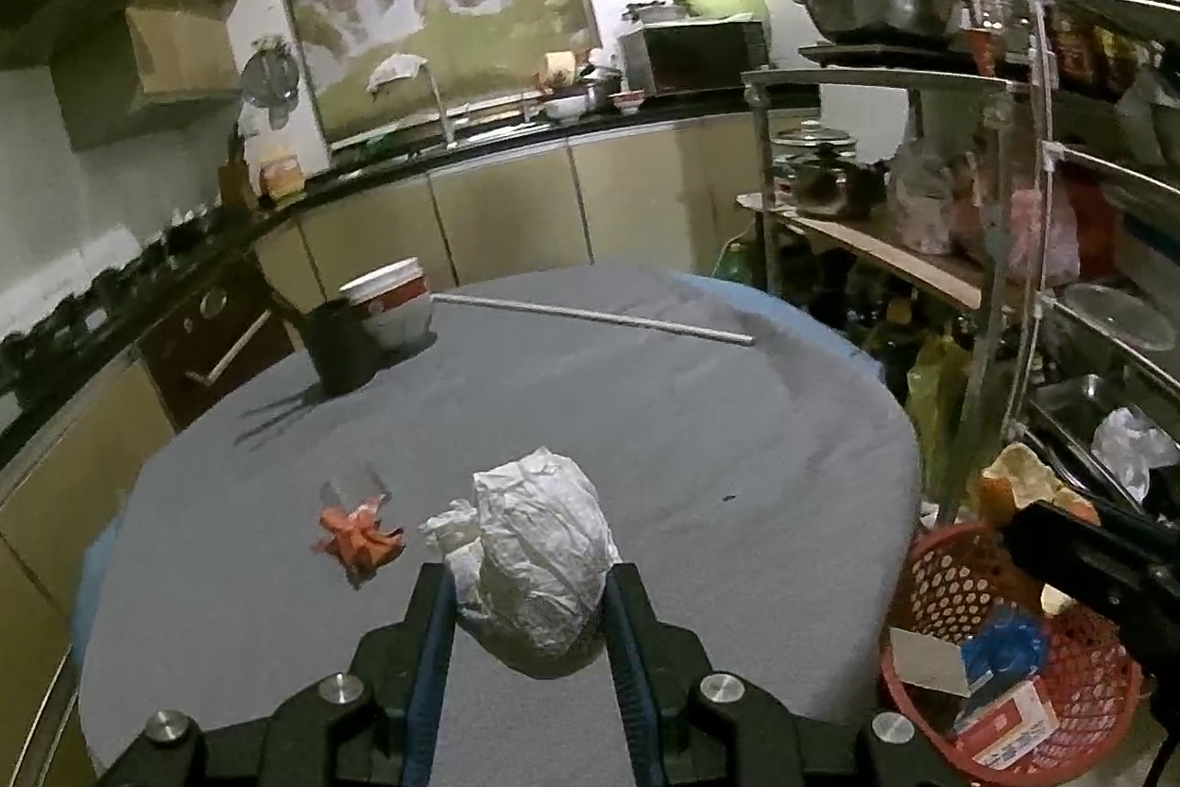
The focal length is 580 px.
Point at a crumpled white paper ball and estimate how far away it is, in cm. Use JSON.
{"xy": [538, 555], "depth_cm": 10.9}
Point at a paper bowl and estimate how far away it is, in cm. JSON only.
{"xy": [392, 304], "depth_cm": 70.8}
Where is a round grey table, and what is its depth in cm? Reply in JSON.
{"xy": [713, 446], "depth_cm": 46.0}
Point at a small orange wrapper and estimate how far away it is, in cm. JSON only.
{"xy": [359, 536], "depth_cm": 43.0}
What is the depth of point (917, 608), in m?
0.39
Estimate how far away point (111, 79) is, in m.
1.12
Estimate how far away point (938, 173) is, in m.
0.64
